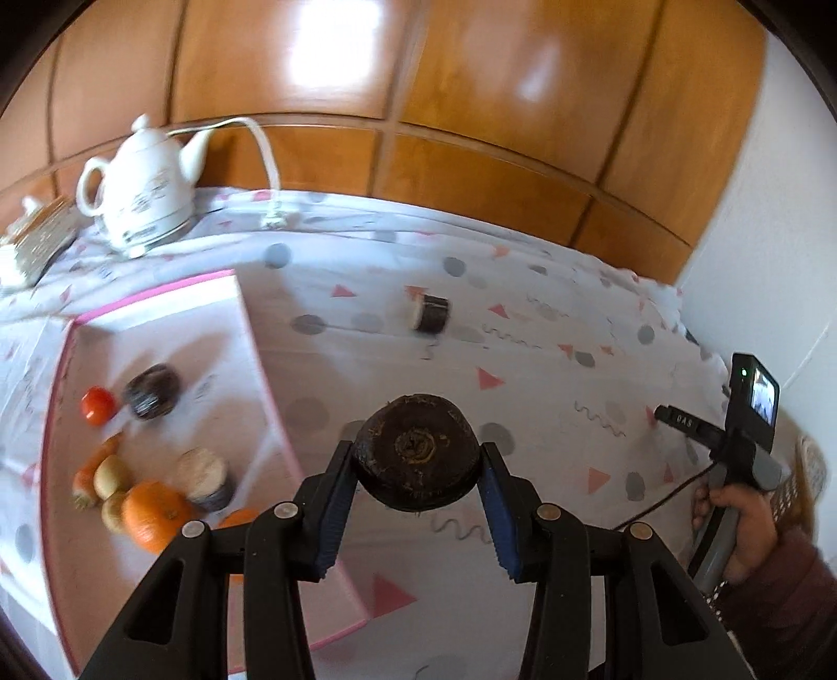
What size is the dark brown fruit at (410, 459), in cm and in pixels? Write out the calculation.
Actual size ~ 4.2 cm
Endpoints: (365, 488), (468, 423)
Size in the image = sqrt((468 - 365)**2 + (488 - 423)**2) = 122 px
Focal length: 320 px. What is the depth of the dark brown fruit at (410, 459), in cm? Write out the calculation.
Depth = focal length * actual size / size in the image = 320 * 4.2 / 122 = 11.0 cm
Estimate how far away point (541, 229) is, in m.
0.526
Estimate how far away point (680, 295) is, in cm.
48.9
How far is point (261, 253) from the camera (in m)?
0.313
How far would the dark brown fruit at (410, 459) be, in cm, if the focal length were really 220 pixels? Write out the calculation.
Depth = focal length * actual size / size in the image = 220 * 4.2 / 122 = 7.6 cm
